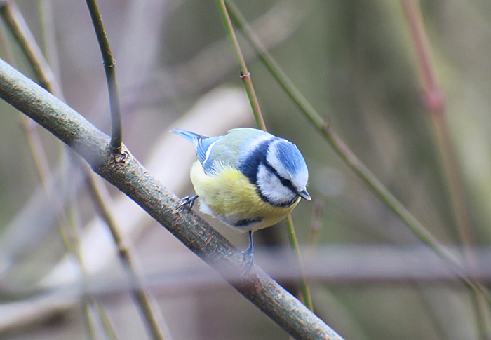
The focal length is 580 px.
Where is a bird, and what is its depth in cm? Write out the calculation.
Location: (246, 179)
Edge pixels: (170, 130), (309, 199)
Size in pixels = sqrt((309 - 170)^2 + (199 - 130)^2) = 155 px
Physical size: about 7.3 cm
Depth = focal length * physical size / size in pixels = 580 * 7.3 / 155 = 27.3 cm
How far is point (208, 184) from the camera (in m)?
0.280
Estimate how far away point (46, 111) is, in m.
0.198
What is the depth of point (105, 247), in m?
0.384
